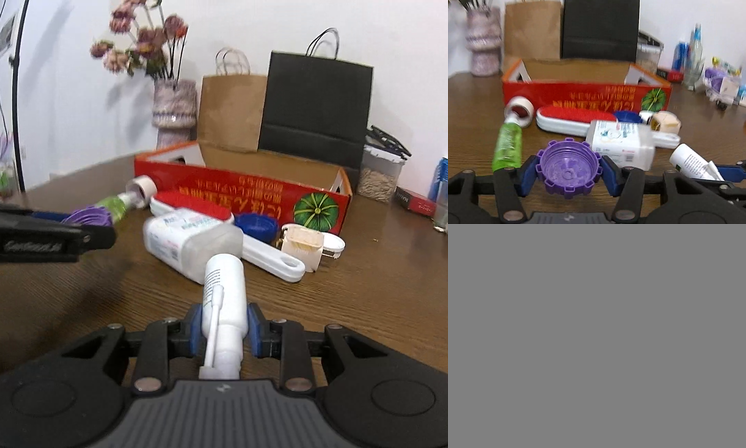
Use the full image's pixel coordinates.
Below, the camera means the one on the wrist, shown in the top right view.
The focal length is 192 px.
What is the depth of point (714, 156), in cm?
25.2
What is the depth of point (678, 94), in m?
0.543
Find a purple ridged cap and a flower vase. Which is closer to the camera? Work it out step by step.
Purple ridged cap: pixel (568, 167), depth ~ 14.9 cm
Flower vase: pixel (482, 44), depth ~ 56.0 cm
Depths: 14.9 < 56.0
Closer: purple ridged cap
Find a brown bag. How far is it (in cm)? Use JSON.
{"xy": [532, 28], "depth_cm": 60.6}
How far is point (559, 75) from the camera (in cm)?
54.2
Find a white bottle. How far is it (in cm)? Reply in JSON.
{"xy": [690, 162], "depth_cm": 16.7}
